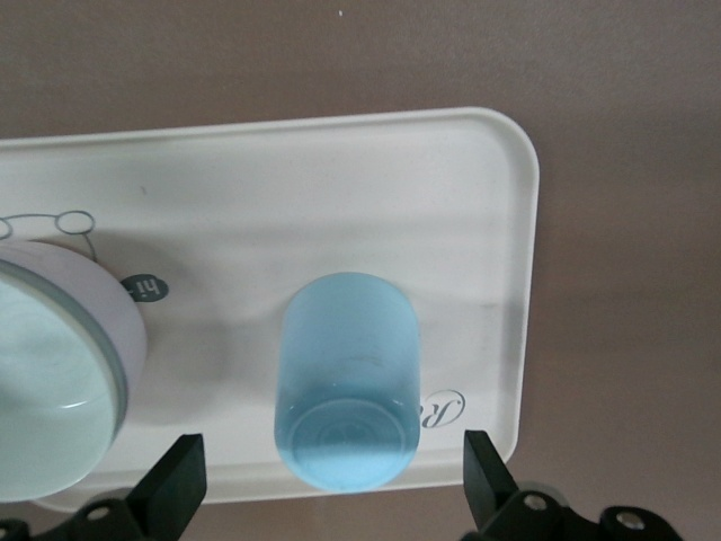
How wide must the gripper open to fit around the light blue cup? I need it in cm. Round it. Leave out the unit. 6
Would you say the pale round lidded container or the light blue cup is farther from the camera? pale round lidded container
